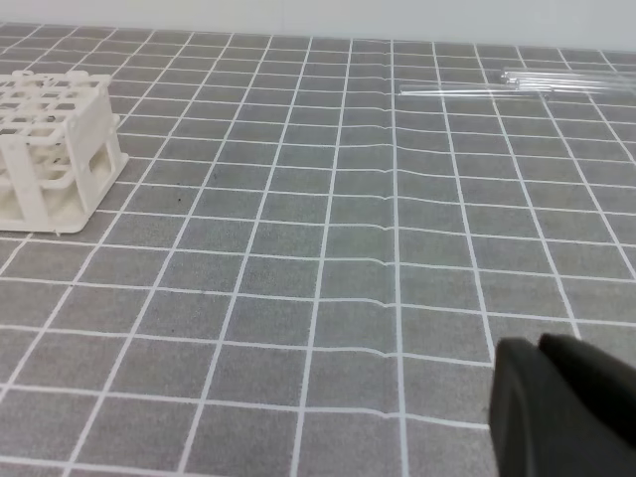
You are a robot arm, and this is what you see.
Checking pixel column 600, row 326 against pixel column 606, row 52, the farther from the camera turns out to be pixel column 606, row 52.
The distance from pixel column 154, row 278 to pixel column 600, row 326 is 250mm.
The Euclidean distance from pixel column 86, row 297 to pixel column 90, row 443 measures 100mm.
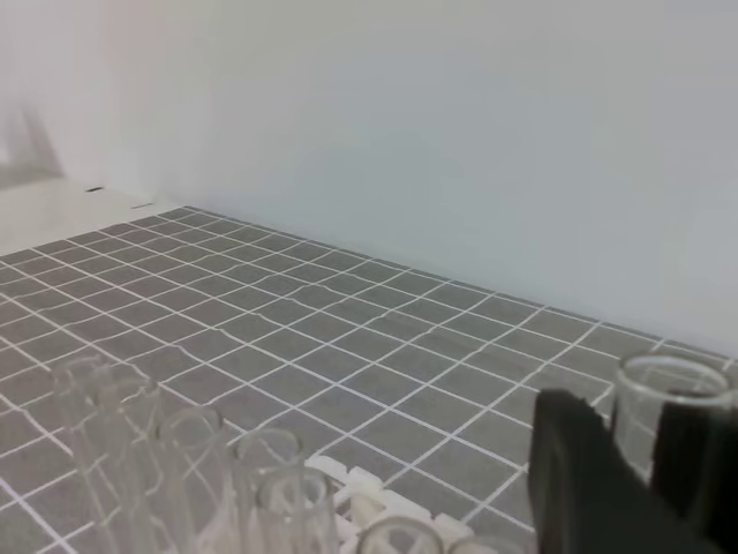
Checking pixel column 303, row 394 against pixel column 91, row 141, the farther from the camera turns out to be pixel column 91, row 141.
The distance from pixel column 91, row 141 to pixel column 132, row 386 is 670mm.
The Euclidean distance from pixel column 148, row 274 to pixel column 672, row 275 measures 465mm.
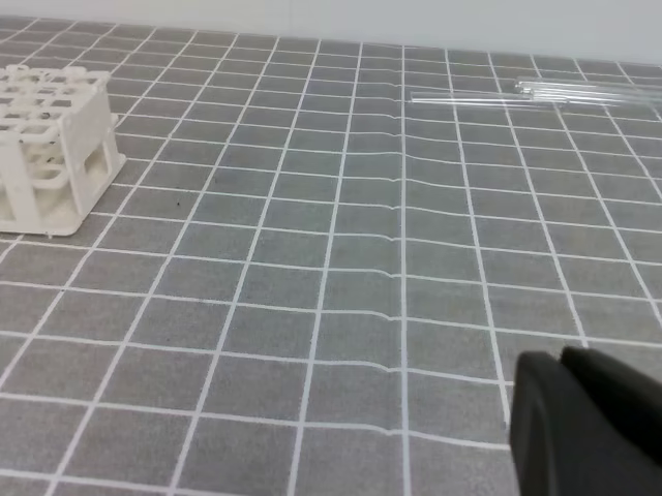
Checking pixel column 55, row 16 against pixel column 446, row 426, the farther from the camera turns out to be pixel column 55, row 16.
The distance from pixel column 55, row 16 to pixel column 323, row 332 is 622mm.
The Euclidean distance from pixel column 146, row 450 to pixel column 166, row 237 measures 159mm.
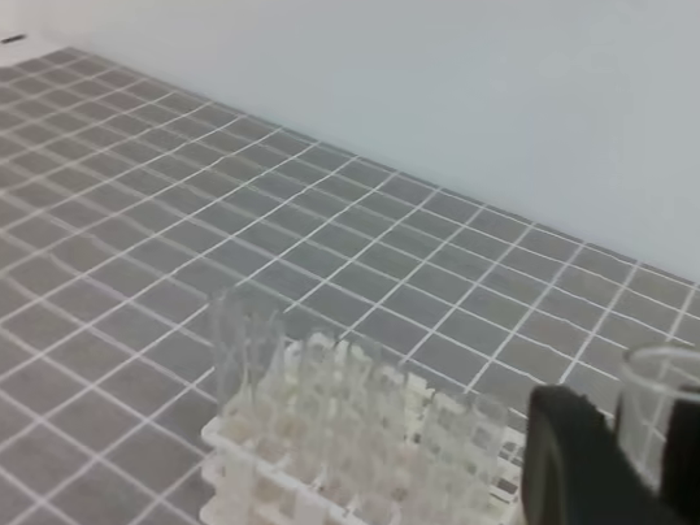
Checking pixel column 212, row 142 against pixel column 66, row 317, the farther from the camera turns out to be pixel column 212, row 142.
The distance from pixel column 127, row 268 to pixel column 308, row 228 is 160mm.
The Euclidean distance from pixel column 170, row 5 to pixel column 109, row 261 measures 380mm.
